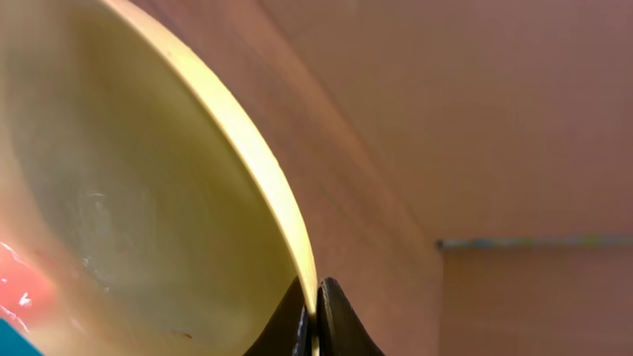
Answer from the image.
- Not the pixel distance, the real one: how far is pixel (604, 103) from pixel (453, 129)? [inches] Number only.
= 8.1
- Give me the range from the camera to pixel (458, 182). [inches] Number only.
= 26.2
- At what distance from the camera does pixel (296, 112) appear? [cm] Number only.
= 49.9
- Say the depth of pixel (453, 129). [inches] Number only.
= 22.4
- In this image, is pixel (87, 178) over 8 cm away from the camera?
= Yes.
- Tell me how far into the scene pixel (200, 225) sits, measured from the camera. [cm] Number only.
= 11.2
